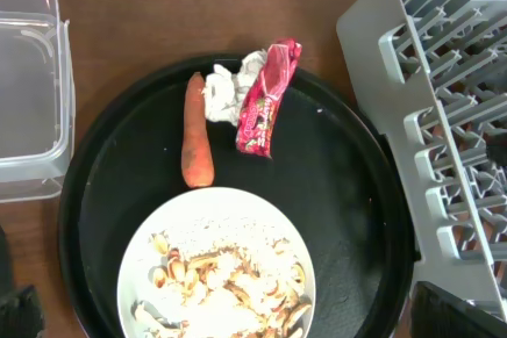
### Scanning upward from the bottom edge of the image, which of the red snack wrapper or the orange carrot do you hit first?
the orange carrot

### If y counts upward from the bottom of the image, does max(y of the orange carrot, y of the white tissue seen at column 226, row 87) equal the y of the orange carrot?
no

